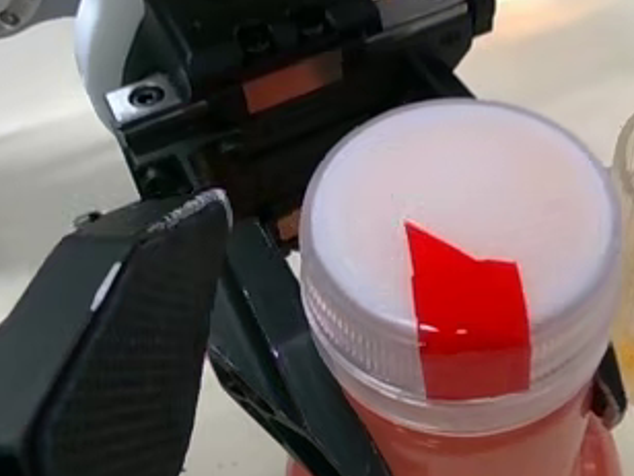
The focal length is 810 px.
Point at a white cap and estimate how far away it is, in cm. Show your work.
Location: (480, 176)
Edges: (461, 99), (461, 433)
Apparent span = 433 − 99 = 334 px
Actual span ≈ 4.1 cm
Depth = focal length × actual span ÷ apparent span = 810 × 4.1 ÷ 334 = 9.9 cm
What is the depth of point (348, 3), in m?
0.14
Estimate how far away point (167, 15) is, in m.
0.14
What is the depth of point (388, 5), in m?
0.15
